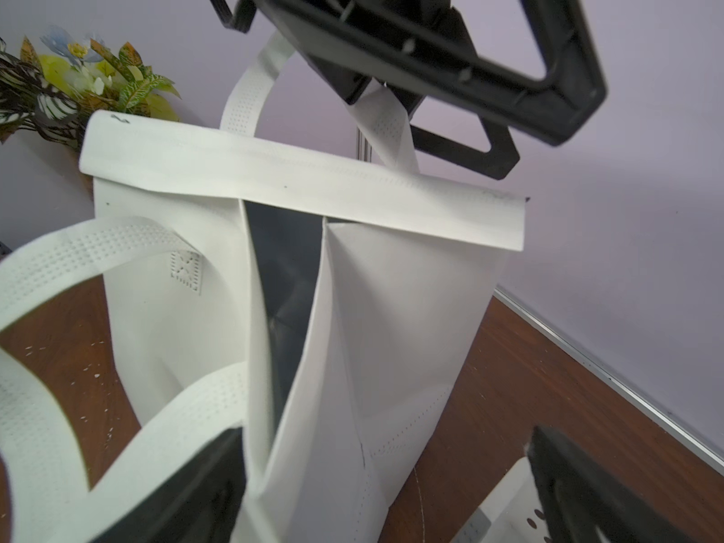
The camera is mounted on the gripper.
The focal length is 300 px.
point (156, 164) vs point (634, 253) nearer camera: point (156, 164)
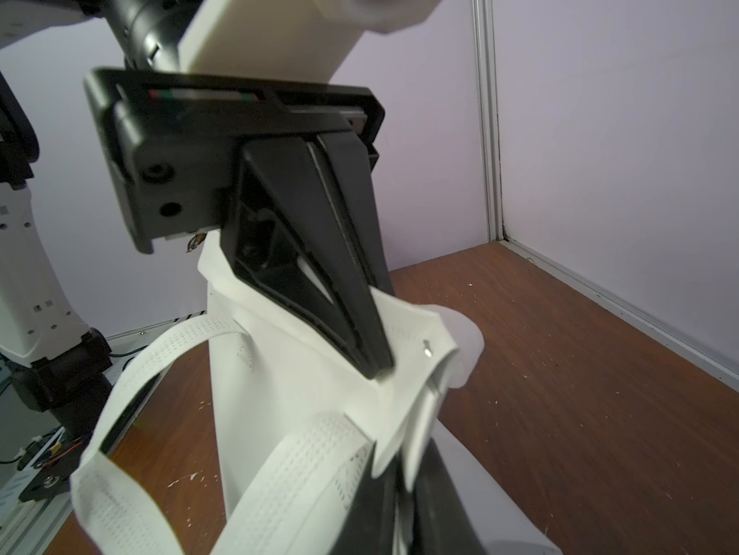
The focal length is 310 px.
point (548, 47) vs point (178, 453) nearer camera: point (178, 453)
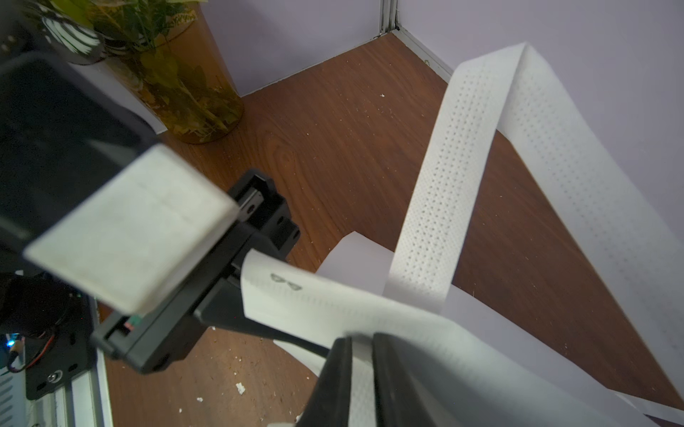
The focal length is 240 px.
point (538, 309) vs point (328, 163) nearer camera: point (538, 309)
